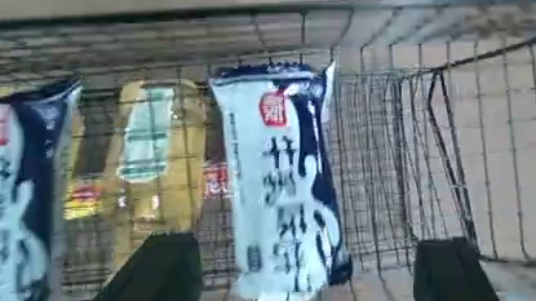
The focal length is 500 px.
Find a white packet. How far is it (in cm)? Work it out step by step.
Pixel: (279, 182)
Edges: (231, 188), (332, 180)
Size in pixels = √((332 − 231)² + (188 − 180)²) = 101 px
Physical size ≈ 3.9 cm
Depth = focal length × physical size / size in pixels = 500 × 3.9 / 101 = 19.3 cm
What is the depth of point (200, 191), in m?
0.356
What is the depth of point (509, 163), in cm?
58.4
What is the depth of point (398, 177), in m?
0.571
